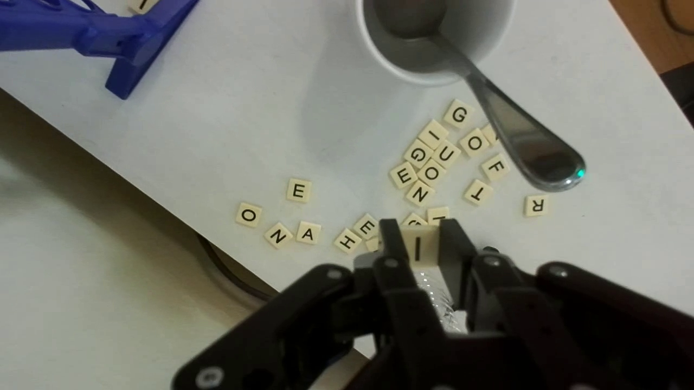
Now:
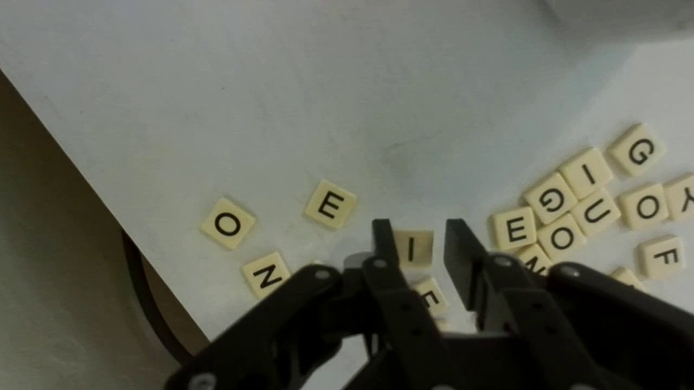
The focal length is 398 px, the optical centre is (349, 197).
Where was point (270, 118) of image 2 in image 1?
[253, 154]
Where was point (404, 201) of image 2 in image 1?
[338, 177]
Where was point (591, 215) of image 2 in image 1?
[443, 156]
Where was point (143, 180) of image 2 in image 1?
[199, 204]
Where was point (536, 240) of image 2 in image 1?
[417, 178]
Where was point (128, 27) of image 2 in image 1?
[167, 130]
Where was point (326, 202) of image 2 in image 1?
[296, 190]
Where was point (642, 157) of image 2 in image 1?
[461, 117]
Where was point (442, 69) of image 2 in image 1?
[335, 103]
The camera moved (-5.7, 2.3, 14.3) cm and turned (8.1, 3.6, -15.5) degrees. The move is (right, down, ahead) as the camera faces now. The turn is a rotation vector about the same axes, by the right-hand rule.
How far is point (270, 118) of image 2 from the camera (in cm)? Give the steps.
Match in image 1: (253, 154)
Lens distortion: small
Corrected for the turn = (253, 154) rotated by (-8.1, -3.6, 15.5) degrees = (235, 182)
Disparity in y = 182 - 118 = 64 px
Pixels from centre = 182 - 197 = -15 px
Depth = (focal length * move down - pixels from centre * move ahead) / disparity = (398 * 2.3 - (-15) * 14.3) / 64 = (915.4 - (-214.5)) / 64 = 1129.9 / 64 = 17.7 cm
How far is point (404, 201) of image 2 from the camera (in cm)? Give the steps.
Match in image 1: (338, 177)
Lens distortion: small
Corrected for the turn = (338, 177) rotated by (-8.1, -3.6, 15.5) degrees = (311, 227)
Disparity in x = 311 - 404 = -93 px
Pixels from centre = 311 - 349 = -38 px
Depth = (focal length * move right - pixels from centre * move ahead) / disparity = (398 * (-5.7) - (-38) * 14.3) / (-93) = (-2268.6 - (-543.4)) / (-93) = -1725.2 / (-93) = 18.6 cm
